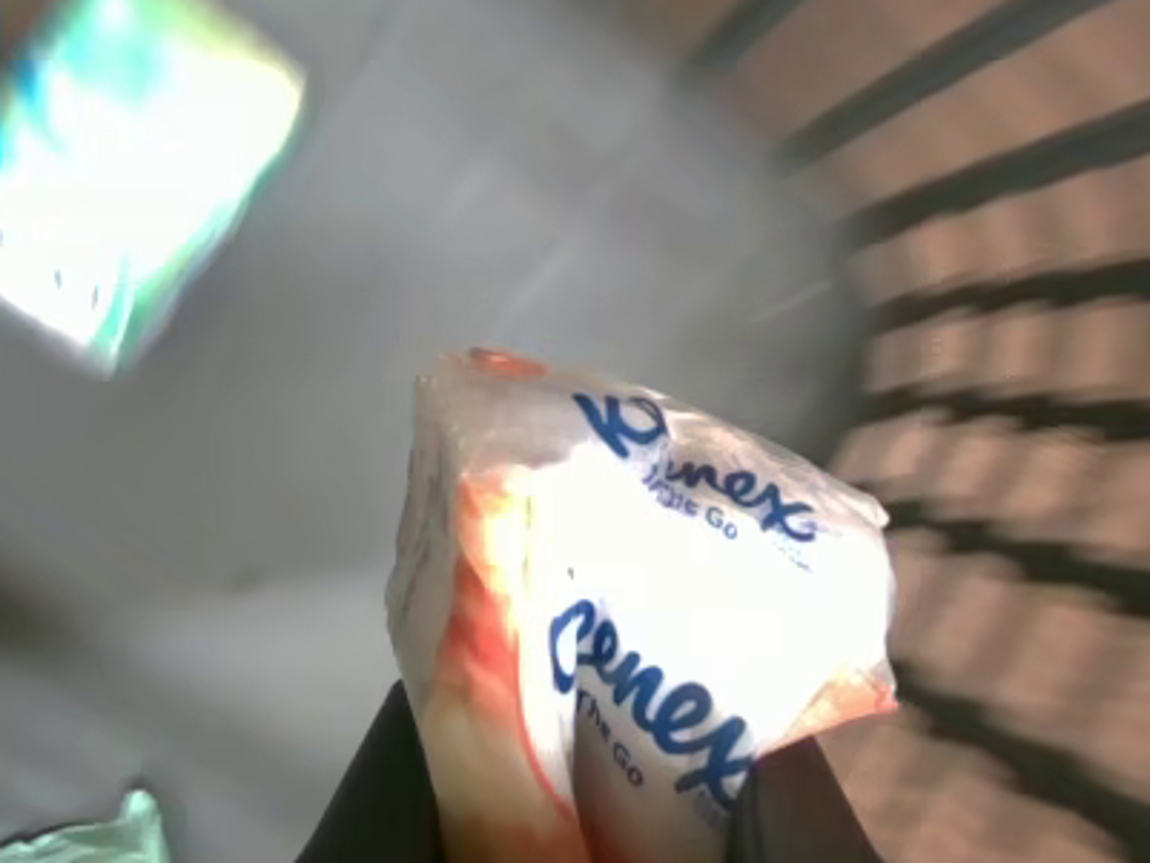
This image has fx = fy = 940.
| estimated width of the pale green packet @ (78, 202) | 63 millimeters. |
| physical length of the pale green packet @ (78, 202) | 97 millimeters. |
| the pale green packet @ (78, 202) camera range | 218 millimeters. |
